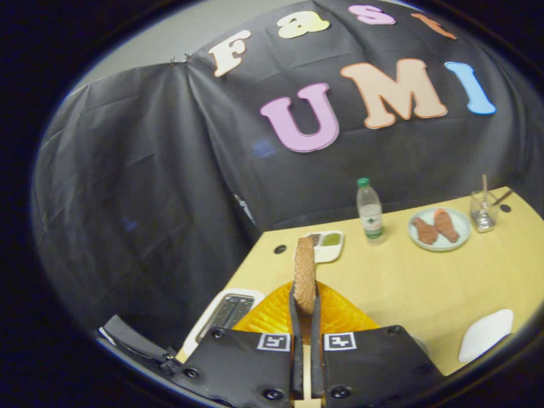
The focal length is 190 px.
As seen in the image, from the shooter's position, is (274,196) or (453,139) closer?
(453,139)

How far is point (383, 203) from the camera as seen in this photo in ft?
2.37

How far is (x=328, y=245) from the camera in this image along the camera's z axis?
571 millimetres

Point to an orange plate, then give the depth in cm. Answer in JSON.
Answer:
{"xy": [343, 320], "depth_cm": 7.6}

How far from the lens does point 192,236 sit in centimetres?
85.5

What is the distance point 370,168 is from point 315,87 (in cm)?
47.0

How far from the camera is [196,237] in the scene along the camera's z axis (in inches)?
34.07

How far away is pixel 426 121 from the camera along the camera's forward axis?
1.540 feet

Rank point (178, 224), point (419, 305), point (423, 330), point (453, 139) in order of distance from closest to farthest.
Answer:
point (423, 330), point (419, 305), point (453, 139), point (178, 224)

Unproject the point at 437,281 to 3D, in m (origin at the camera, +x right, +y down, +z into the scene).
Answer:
(0.373, 0.208, 0.263)

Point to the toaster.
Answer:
[228, 313]

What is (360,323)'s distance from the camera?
71mm

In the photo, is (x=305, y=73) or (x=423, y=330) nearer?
(x=423, y=330)

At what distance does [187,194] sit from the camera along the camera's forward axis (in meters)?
0.86

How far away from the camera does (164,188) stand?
2.544ft

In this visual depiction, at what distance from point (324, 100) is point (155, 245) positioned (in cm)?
101.8

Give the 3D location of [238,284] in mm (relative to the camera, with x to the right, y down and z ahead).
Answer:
(-126, 306, 572)

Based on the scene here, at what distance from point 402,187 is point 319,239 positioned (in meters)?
0.45

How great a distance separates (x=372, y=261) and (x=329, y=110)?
2.207ft
